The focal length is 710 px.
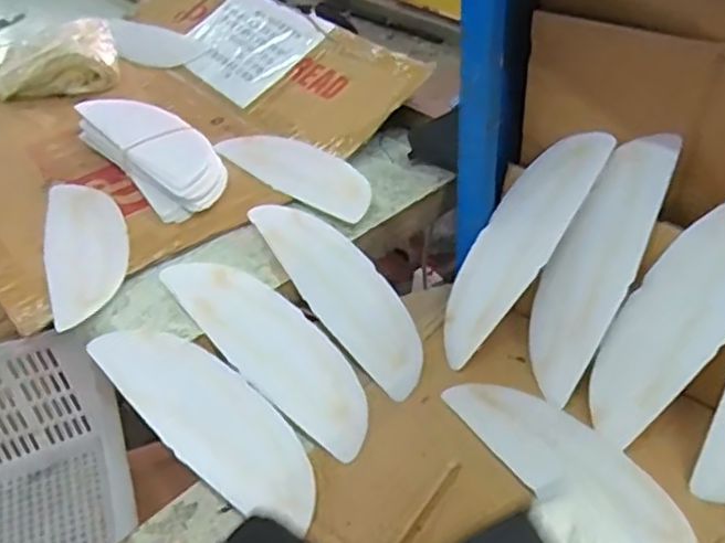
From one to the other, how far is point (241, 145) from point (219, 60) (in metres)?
0.191

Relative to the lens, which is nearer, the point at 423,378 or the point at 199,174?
the point at 423,378

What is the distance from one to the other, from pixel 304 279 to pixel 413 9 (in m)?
0.507

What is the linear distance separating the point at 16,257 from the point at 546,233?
1.596 feet

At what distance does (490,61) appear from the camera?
52.9 centimetres

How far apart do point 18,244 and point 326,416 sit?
0.361 metres

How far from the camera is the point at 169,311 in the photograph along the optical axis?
1.973 ft

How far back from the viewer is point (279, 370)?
1.894 ft

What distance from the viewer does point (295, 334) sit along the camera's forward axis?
1.931 ft

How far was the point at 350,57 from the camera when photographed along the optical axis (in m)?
0.808

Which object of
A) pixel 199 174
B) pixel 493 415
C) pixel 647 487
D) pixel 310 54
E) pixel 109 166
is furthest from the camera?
pixel 310 54

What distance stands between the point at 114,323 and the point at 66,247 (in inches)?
4.53

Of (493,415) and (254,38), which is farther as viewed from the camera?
(254,38)

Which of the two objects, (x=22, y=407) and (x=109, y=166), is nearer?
(x=109, y=166)

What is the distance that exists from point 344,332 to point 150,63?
548 millimetres

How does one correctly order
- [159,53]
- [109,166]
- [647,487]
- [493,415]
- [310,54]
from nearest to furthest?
[647,487] < [493,415] < [109,166] < [310,54] < [159,53]

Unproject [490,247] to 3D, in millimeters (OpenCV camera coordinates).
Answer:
(107, -20, 590)

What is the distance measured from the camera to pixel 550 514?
34.2cm

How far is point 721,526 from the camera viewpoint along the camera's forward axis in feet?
1.539

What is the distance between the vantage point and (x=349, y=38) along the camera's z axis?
819mm

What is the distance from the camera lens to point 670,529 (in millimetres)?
456

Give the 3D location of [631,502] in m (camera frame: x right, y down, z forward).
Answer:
(0.179, 0.154, 0.464)

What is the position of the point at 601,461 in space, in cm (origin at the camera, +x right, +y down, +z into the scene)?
(17.0, 13.6, 49.6)
